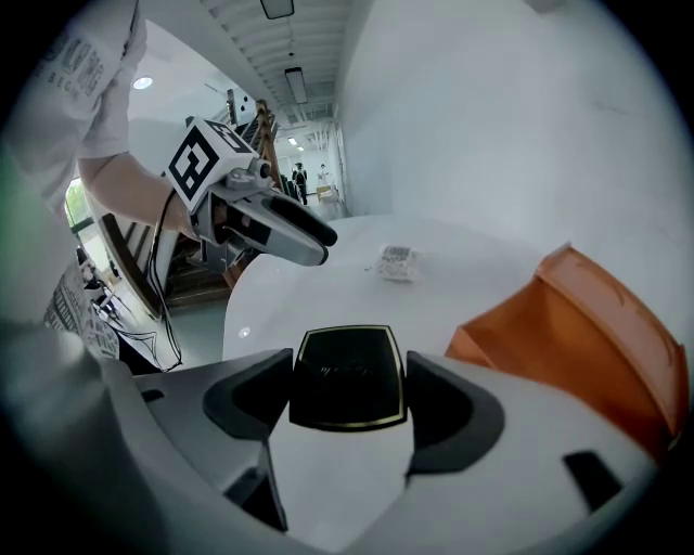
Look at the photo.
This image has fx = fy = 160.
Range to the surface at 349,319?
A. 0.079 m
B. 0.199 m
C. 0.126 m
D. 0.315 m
B
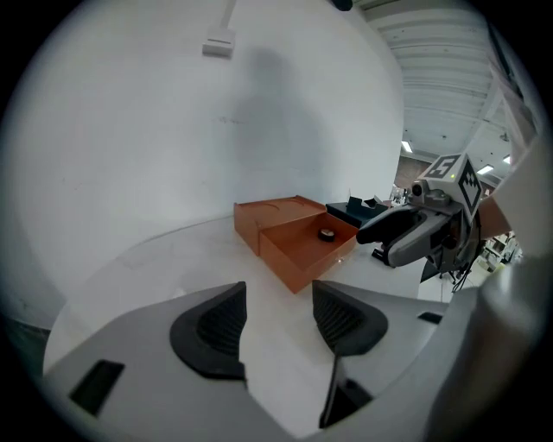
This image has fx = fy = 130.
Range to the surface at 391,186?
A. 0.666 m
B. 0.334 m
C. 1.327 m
C
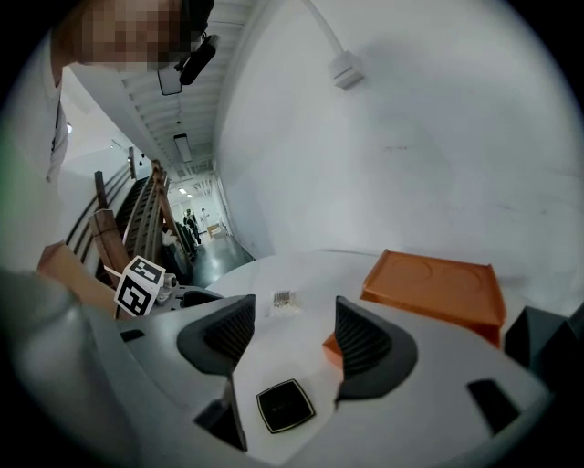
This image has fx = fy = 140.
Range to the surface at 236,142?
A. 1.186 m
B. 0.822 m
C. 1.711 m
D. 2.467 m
A
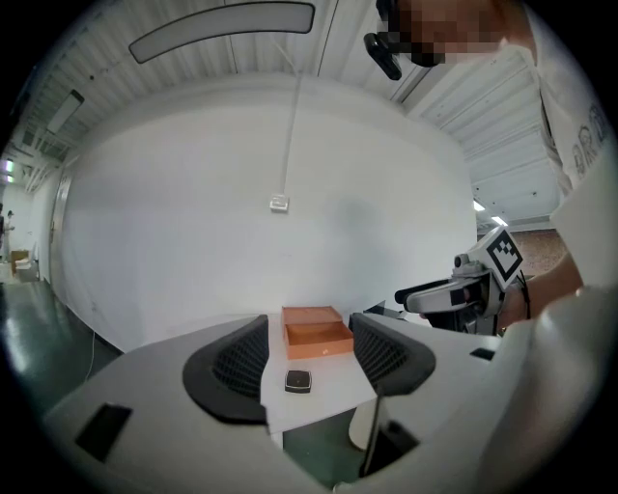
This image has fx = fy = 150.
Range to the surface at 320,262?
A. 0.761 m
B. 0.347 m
A
